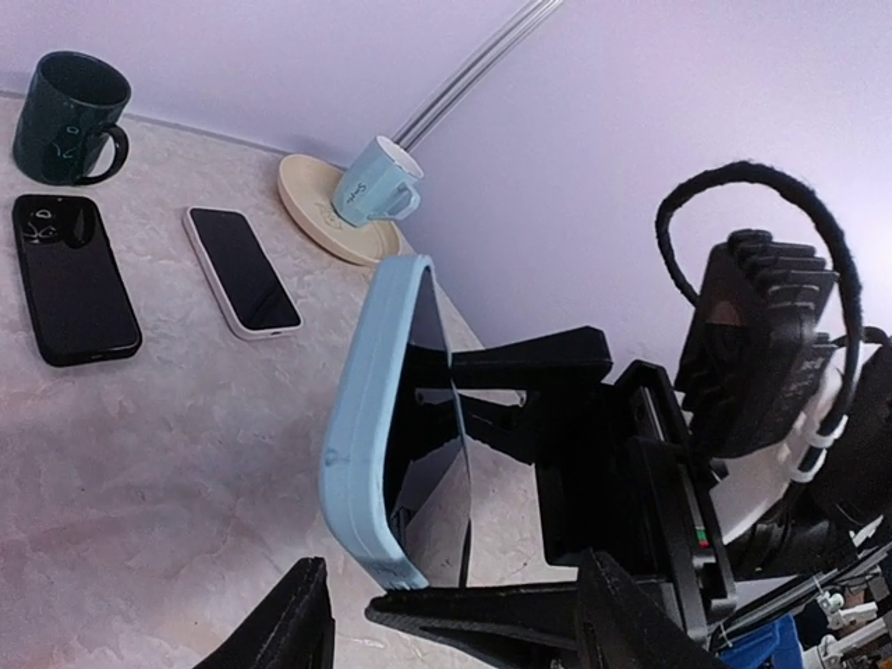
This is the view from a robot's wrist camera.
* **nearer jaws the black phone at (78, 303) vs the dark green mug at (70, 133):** The black phone.
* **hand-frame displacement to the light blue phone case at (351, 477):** Left by 18 mm; up by 29 mm; forward by 0 mm.
